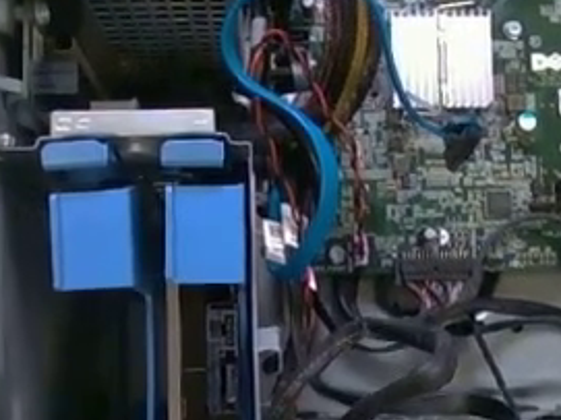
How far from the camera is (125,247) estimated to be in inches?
8.60

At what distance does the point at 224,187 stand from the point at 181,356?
0.155 feet

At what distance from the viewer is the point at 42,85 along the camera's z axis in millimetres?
241

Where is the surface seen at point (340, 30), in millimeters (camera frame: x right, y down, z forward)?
(22, -65, 308)

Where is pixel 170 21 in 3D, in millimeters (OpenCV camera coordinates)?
(-38, -65, 292)

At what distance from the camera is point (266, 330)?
0.263m

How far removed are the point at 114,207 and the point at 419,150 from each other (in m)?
0.182

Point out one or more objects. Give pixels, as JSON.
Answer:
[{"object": "curling blue cable", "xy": [326, 172]}]

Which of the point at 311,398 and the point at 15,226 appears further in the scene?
the point at 311,398

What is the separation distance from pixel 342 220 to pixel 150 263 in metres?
0.145

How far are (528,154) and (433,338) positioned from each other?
0.306ft

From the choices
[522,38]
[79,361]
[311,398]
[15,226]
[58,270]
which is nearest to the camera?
[58,270]

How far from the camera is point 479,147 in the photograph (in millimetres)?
369

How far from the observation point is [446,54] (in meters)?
0.369

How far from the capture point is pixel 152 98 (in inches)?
14.25

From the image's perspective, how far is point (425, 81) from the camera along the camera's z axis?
14.45 inches

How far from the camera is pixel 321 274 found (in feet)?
1.186

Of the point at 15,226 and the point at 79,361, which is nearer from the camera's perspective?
the point at 15,226
